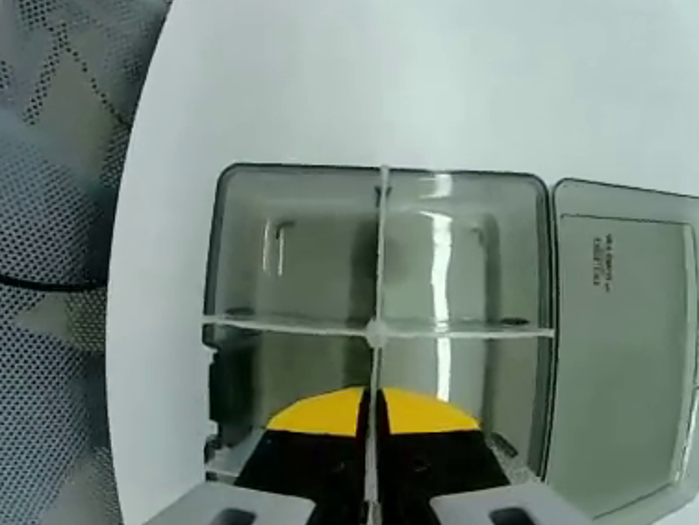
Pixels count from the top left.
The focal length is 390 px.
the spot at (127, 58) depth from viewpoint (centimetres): 18.8
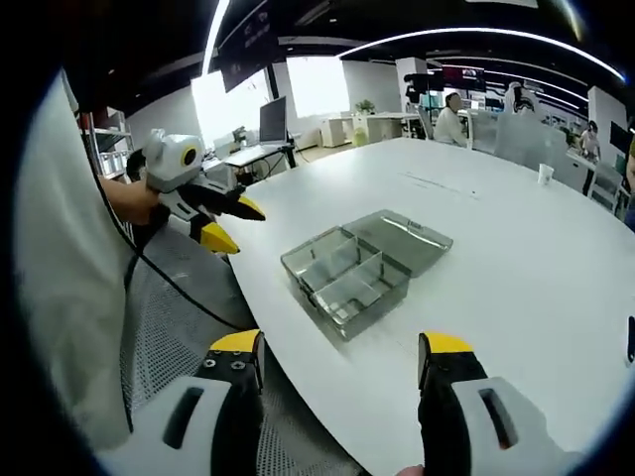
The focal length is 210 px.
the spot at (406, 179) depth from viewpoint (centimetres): 60.7
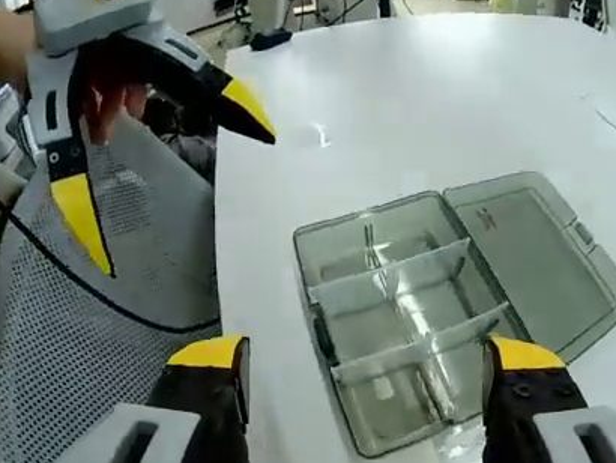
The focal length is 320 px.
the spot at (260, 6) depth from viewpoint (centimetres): 195.0
